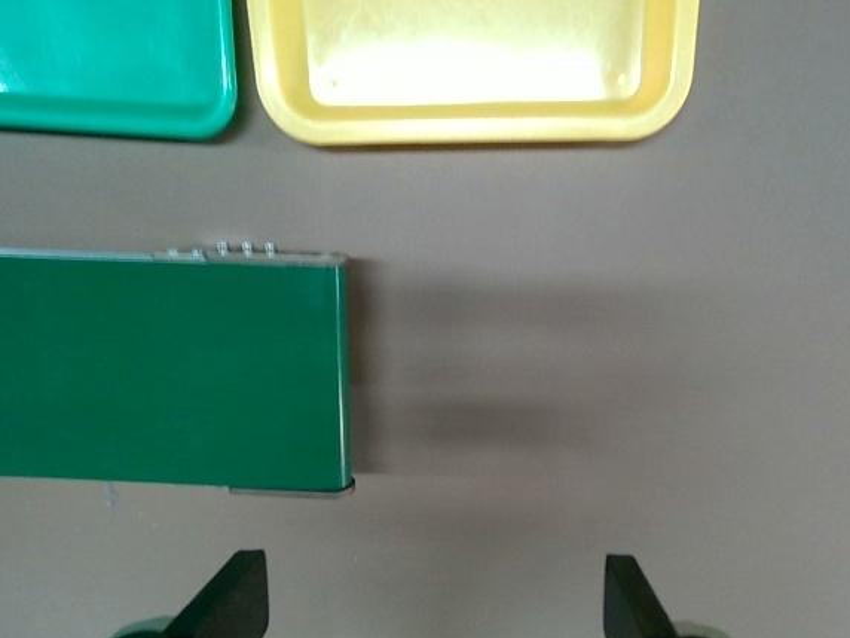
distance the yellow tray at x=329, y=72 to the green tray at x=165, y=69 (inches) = 4.2
